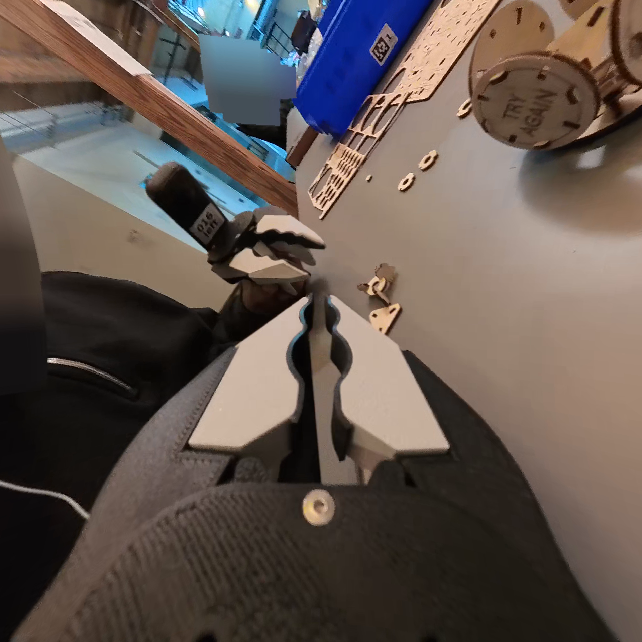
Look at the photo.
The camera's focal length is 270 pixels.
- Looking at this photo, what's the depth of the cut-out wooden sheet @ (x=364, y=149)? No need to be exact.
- ~39 centimeters
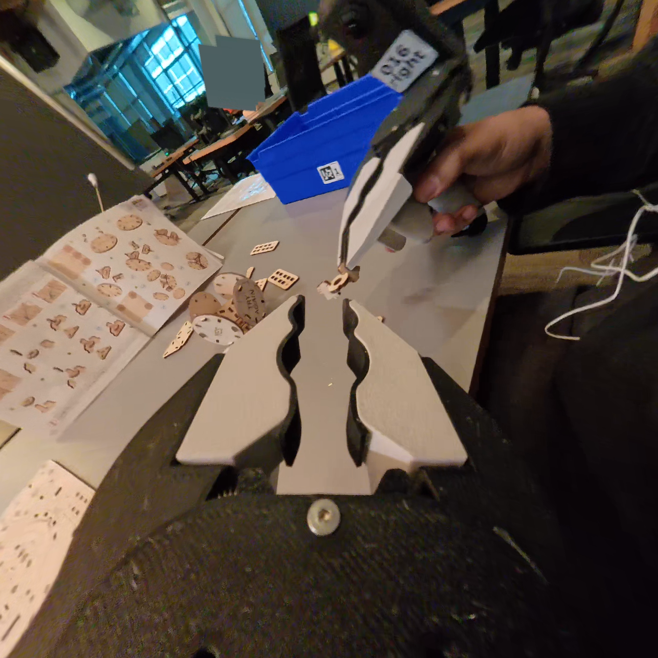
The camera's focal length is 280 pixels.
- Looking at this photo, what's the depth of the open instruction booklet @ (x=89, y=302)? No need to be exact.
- ~39 centimeters
